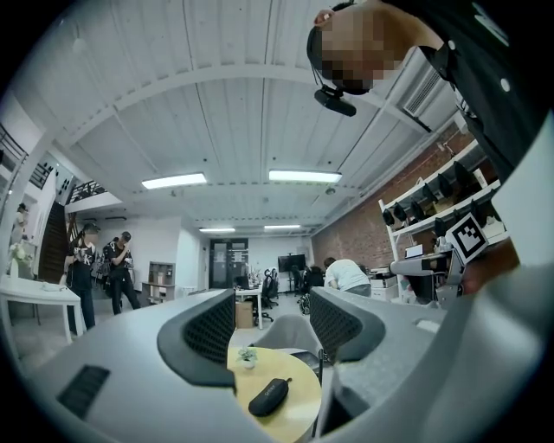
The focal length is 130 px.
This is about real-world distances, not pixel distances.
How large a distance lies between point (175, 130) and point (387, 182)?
3.966 m

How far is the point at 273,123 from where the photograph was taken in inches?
59.93

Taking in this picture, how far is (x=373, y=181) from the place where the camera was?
2.774 m

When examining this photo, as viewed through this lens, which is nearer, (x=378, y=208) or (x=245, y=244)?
(x=378, y=208)

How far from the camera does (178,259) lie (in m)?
3.375

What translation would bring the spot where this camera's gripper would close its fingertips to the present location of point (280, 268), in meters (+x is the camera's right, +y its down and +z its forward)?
(0.152, 1.784, 5.025)

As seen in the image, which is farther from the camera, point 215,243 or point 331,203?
point 215,243

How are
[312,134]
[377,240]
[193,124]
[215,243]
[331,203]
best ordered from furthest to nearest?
[215,243] > [331,203] > [377,240] > [312,134] > [193,124]

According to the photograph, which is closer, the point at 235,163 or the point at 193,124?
the point at 193,124

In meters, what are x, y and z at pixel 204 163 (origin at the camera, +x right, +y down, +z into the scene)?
(-1.286, -1.094, 2.064)

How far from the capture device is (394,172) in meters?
1.961

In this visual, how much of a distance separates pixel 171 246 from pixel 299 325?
4.177 meters

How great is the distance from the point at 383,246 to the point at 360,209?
1.183 metres

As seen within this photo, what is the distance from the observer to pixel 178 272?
129.37 inches

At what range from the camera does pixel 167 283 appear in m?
2.916

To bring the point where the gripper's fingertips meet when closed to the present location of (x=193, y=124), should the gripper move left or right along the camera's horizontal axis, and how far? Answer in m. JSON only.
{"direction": "left", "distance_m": 1.134}

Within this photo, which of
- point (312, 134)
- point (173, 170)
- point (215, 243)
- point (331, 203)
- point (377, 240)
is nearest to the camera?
point (312, 134)

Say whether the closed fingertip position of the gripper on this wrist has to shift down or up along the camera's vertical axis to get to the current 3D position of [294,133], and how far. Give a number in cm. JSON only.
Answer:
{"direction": "up", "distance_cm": 138.0}

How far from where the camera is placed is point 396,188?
2.044 meters

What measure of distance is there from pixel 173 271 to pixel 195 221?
2032 millimetres

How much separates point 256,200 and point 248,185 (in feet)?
2.543

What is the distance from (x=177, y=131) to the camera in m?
1.388

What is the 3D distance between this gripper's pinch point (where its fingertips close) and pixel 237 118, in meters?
1.995

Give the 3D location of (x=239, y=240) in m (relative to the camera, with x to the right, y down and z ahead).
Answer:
(-1.547, 0.737, 5.361)

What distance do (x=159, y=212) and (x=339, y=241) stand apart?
20.303 ft

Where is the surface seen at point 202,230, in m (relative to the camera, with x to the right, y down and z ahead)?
(-2.513, 0.243, 4.152)

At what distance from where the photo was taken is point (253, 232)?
5288 mm
